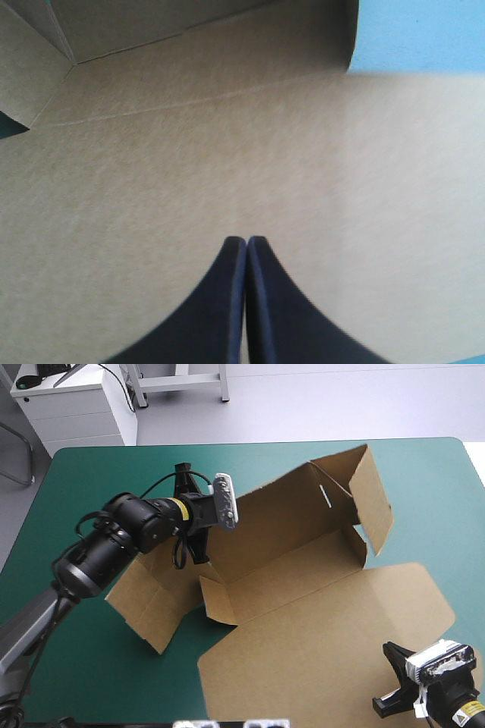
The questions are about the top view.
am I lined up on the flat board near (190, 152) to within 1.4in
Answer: no
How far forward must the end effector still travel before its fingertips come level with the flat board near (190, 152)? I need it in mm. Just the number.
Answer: 211
